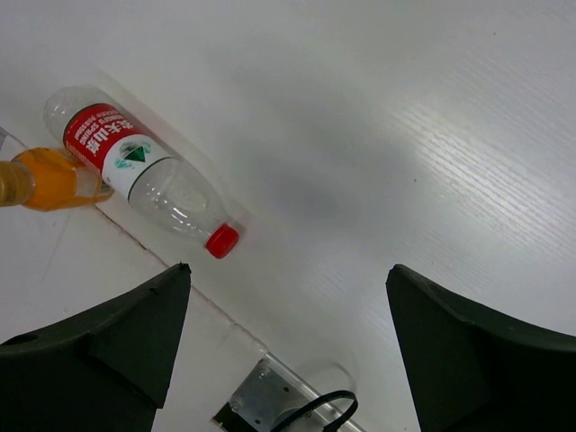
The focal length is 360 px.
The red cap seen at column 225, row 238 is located 194 mm from the end effector's fingertips.
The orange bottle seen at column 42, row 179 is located 296 mm from the end effector's fingertips.
